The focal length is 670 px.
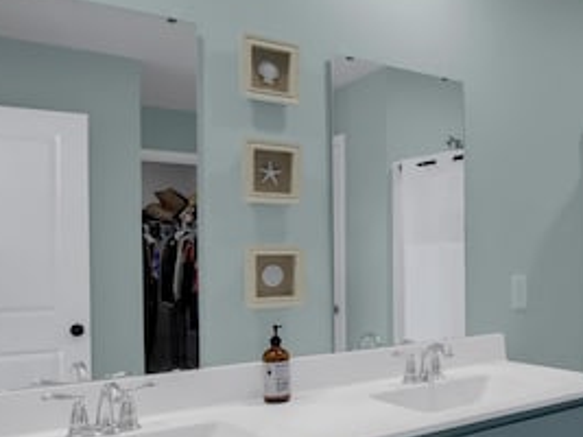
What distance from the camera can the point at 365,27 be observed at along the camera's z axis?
2.29m

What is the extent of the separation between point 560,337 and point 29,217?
2047 millimetres

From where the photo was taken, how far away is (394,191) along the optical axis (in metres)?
2.30

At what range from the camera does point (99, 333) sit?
1.83 meters

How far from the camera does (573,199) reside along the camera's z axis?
2770 millimetres

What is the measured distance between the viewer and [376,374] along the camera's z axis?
2.19 m

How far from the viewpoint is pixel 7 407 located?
1703mm

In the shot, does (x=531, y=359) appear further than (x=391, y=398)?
Yes

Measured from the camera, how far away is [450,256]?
242 centimetres

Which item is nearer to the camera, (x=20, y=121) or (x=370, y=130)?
(x=20, y=121)

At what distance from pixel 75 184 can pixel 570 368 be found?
207cm

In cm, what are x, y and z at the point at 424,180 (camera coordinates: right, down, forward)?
(48, -14, 238)

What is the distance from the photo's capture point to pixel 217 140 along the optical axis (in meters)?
2.02

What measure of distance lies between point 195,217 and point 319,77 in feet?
1.97

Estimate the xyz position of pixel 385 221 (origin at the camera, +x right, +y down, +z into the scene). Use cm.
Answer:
(32, 1, 227)

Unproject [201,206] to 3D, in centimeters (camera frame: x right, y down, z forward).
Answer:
(-23, -3, 198)

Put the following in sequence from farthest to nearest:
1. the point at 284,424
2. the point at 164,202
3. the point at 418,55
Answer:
the point at 418,55 → the point at 164,202 → the point at 284,424

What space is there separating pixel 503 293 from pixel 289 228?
0.99m

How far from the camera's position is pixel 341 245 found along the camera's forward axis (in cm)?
217

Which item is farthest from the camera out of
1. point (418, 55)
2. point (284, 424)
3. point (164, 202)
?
point (418, 55)

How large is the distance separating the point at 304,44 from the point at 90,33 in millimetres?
611

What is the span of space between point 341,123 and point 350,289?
1.75ft

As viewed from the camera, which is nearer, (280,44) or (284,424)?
(284,424)
